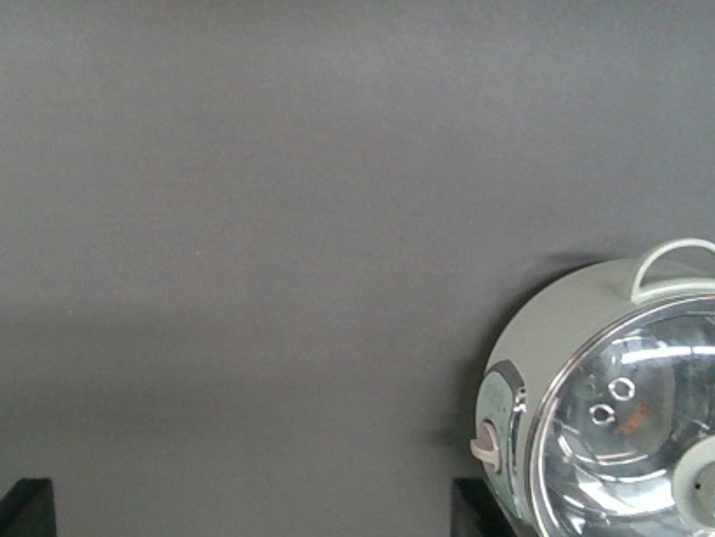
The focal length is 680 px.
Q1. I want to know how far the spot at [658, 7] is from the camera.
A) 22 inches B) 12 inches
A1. A

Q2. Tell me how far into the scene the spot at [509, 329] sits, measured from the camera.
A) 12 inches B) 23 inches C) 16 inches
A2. B

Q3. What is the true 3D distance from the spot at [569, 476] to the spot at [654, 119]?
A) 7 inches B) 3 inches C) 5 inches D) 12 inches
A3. D

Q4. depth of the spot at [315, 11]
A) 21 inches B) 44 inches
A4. A

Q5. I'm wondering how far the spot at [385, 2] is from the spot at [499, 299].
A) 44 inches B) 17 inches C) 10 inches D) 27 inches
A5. C

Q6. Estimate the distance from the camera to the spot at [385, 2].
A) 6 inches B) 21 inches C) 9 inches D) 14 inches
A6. B

